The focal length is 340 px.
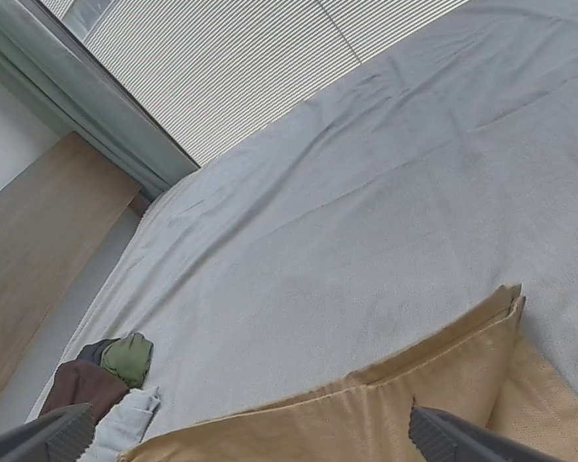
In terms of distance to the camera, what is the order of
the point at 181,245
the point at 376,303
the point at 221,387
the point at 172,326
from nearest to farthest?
the point at 376,303
the point at 221,387
the point at 172,326
the point at 181,245

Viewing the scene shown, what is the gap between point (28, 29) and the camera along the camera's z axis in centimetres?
93.0

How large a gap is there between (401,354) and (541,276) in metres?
0.134

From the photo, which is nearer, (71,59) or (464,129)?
(464,129)

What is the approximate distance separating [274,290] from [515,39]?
0.609 metres

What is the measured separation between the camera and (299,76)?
116.3 centimetres

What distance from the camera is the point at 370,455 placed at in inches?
8.78

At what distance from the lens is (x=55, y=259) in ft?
3.249

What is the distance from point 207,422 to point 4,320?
89.1cm

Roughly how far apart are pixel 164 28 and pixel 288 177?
0.865 m

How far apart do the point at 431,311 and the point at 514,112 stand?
0.988 ft

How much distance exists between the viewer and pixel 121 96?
1186 millimetres

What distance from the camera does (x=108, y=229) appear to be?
3.937 feet

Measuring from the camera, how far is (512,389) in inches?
7.97

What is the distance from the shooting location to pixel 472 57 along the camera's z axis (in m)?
0.572

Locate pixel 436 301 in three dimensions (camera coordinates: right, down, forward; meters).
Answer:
(0.137, 0.064, 0.302)

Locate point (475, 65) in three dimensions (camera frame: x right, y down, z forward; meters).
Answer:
(0.340, -0.296, 0.546)

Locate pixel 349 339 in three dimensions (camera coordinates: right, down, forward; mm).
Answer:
(62, 109, 335)

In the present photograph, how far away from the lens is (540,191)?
11.88 inches

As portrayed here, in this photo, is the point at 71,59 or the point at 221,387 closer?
the point at 221,387

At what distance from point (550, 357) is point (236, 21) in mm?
1229

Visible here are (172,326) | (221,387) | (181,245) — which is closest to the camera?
(221,387)

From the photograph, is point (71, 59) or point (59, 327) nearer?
point (59, 327)
